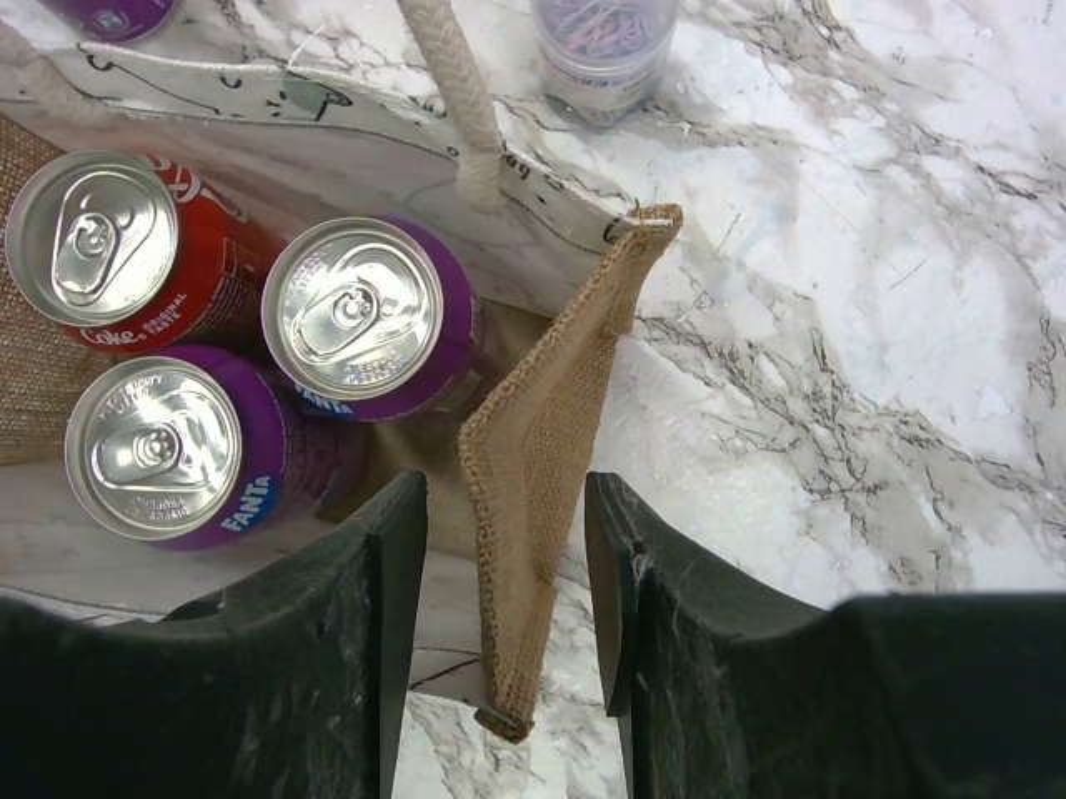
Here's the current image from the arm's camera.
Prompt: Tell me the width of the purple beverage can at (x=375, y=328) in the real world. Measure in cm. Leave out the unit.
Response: 6.5

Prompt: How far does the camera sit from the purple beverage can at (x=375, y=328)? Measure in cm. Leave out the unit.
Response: 19.1

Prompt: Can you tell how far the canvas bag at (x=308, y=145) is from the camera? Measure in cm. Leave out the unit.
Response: 19.2

